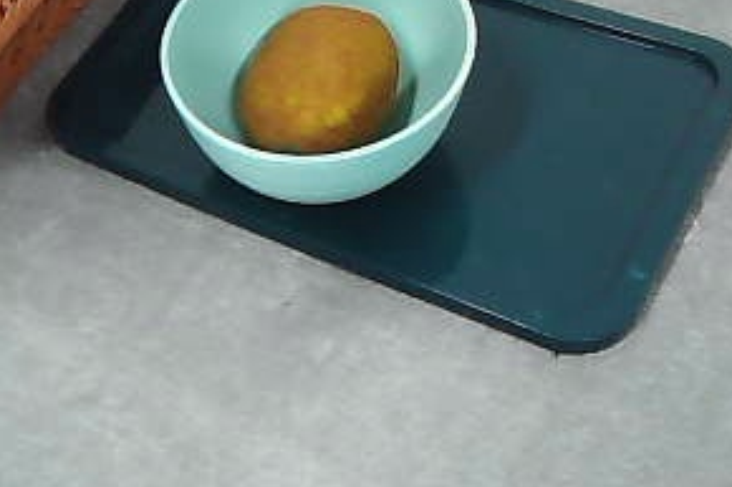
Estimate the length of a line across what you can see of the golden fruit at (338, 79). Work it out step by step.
Real size: about 6.2 cm
Edge pixels: (241, 79), (397, 79)
Size in the image = 397 - 241 = 156 px
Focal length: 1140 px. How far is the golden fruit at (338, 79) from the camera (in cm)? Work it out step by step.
Distance = focal length * real size / size in the image = 1140 * 6.2 / 156 = 45.3 cm
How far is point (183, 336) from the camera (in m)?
0.443
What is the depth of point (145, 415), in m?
0.427
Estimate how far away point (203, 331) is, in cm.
44.3
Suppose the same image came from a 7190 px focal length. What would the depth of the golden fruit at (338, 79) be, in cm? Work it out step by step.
Distance = focal length * real size / size in the image = 7190 * 6.2 / 156 = 285.8 cm
